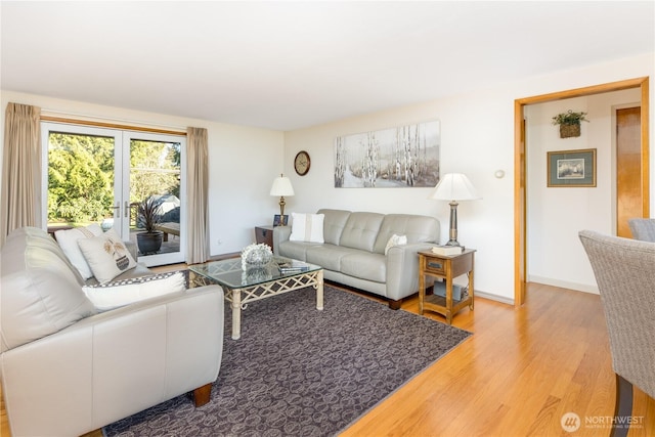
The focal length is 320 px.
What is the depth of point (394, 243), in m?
3.48
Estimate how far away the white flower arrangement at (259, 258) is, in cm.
316.2
